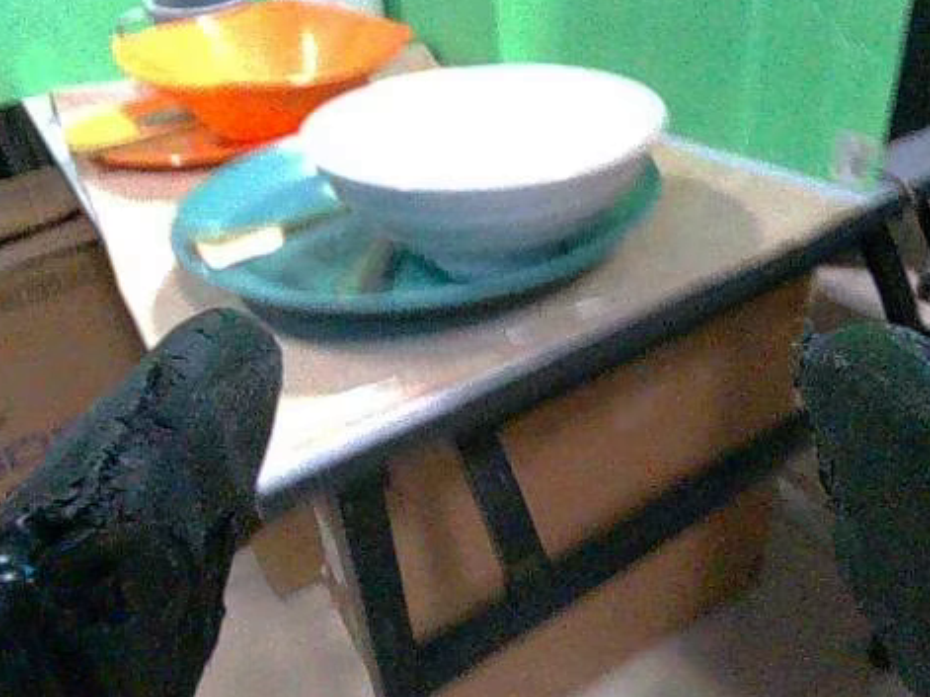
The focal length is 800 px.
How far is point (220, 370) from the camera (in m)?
0.084
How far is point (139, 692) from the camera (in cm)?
6.5
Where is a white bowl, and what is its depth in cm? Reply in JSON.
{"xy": [480, 164], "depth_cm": 39.6}
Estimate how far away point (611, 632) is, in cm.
83.1
